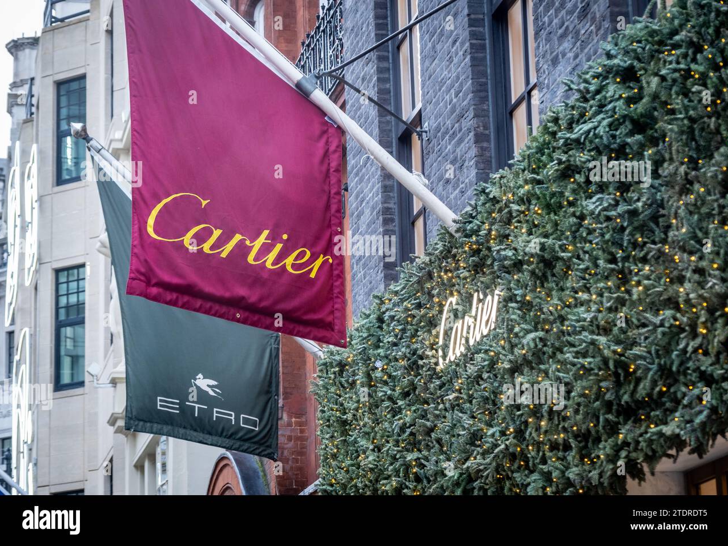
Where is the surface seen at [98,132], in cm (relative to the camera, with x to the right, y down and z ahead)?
(-785, -414, 3719)

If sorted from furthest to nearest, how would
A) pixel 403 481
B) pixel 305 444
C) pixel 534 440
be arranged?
1. pixel 305 444
2. pixel 403 481
3. pixel 534 440

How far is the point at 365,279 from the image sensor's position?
14453 millimetres

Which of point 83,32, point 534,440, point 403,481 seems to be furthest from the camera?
point 83,32

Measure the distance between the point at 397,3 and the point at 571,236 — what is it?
6419 millimetres

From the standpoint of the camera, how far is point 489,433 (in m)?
9.39

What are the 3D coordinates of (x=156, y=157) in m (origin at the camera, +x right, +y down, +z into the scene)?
(-1.61, -0.89, 9.74)

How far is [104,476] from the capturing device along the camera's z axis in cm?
3491

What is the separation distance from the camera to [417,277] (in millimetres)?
11406

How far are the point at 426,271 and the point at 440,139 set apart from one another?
1540 millimetres

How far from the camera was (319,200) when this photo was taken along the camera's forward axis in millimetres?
10594

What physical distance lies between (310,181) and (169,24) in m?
1.72

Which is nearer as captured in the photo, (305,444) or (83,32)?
(305,444)

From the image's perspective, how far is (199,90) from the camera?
400 inches

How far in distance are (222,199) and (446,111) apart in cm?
293

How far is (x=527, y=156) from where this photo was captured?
29.9ft

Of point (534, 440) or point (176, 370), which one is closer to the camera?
point (534, 440)

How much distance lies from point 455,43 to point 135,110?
3.38 meters

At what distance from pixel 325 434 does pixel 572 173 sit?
592 centimetres

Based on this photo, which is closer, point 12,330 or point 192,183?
point 192,183

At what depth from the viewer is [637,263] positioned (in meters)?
7.72

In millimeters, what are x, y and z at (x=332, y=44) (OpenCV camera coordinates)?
(-423, -3076, 16969)

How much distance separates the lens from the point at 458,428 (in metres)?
10.1
